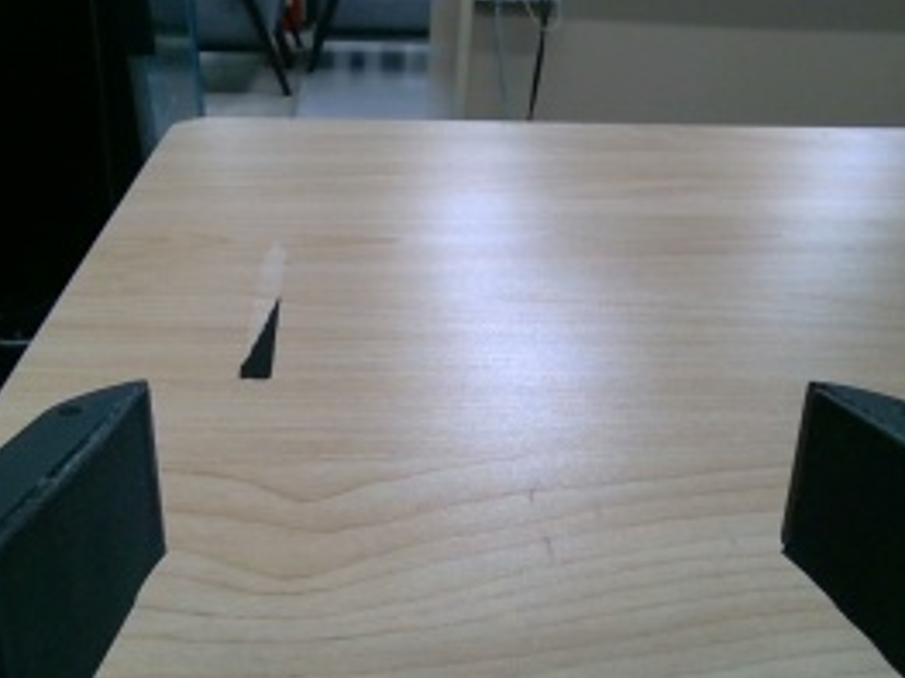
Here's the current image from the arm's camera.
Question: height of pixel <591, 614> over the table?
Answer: 0 millimeters

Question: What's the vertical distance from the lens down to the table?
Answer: 130 millimeters

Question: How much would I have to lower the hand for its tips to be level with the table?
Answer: 62 millimeters

